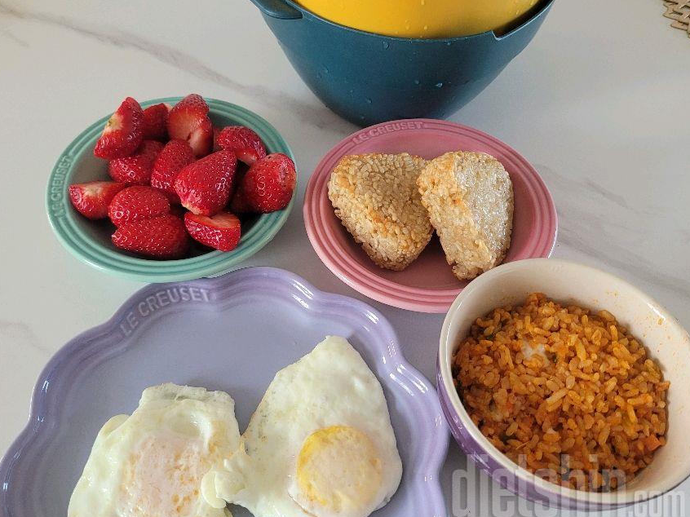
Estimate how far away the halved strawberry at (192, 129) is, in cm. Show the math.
Endpoints: (196, 94), (197, 157)
Actual size ≈ 4.3 cm
Size in the image = √((197 - 196)² + (157 - 94)²) = 63 px
Focal length ≈ 630 px
Distance = focal length × actual size / size in the image = 630 × 4.3 / 63 = 43.0 cm
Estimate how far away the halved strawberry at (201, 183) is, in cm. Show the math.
Endpoints: (209, 154), (209, 216)
Actual size ≈ 3.8 cm
Size in the image = 216 - 154 = 62 px
Distance = focal length × actual size / size in the image = 630 × 3.8 / 62 = 38.6 cm
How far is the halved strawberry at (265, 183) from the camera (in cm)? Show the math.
Endpoints: (269, 153), (269, 213)
Actual size ≈ 3.7 cm
Size in the image = 213 - 153 = 60 px
Distance = focal length × actual size / size in the image = 630 × 3.7 / 60 = 38.9 cm
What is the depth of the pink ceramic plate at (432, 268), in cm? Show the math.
Endpoints: (303, 219), (558, 219)
Actual size ≈ 16.1 cm
Size in the image = 558 - 303 = 255 px
Distance = focal length × actual size / size in the image = 630 × 16.1 / 255 = 39.8 cm
